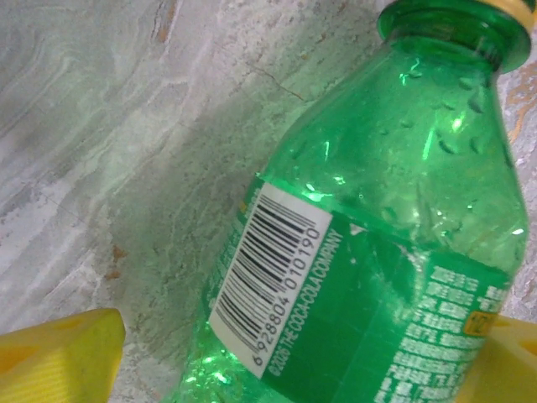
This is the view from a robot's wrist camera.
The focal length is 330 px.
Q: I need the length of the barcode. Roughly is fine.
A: 4cm end to end.
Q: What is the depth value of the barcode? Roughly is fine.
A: I'd estimate 7cm.
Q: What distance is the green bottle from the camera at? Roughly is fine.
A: The green bottle sits about 6cm away.
